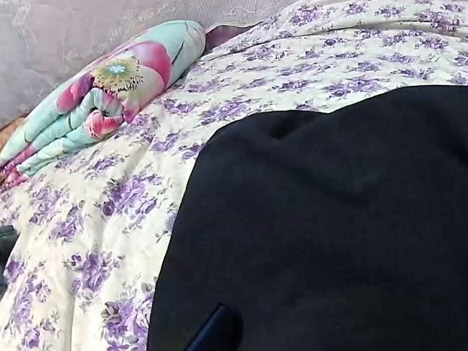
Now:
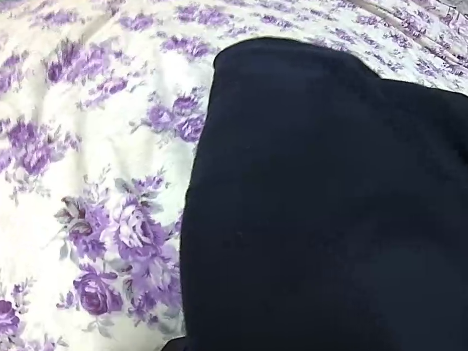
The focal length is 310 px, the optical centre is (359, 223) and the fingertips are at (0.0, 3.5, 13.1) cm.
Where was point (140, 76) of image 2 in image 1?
[165, 191]
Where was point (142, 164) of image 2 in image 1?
[160, 266]
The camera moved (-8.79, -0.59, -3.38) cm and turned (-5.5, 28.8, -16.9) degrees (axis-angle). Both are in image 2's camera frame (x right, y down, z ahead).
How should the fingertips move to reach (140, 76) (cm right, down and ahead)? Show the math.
In image 1: (165, 191)
Lens distortion: noticeable, but triangulation still works here
With the camera's turn undone = (165, 191) rotated by (5.5, -28.8, 16.9) degrees = (-162, -7)
Parallax in x = -162 - 140 = -302 px
Pixels from centre = -162 - 359 = -521 px
Depth = (focal length * move right - pixels from centre * move ahead) / parallax = (310 * (-8.79) - (-521) * (-3.38)) / (-302) = (-2724.9 - 1760.98) / (-302) = -4485.88 / (-302) = 14.9 cm
Right of the camera ≈ -14.4 cm
Down from the camera ≈ -9.7 cm
Offset = (right, down, depth) - fingertips = (-14.4, -9.7, 14.9) - (0.0, 3.5, 13.1) = (-14.4, -13.2, 1.8) cm
Between the fingers? no
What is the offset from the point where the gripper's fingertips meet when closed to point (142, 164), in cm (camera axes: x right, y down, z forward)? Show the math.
In image 1: (160, 266)
Lens distortion: too large to triangulate
Estimated depth ≈ 12.0 cm
Right of the camera ≈ -10.4 cm
Down from the camera ≈ -2.8 cm
Offset = (right, down, depth) - fingertips = (-10.4, -2.8, 12.0) - (0.0, 3.5, 13.1) = (-10.4, -6.3, -1.1) cm
Between the fingers? no
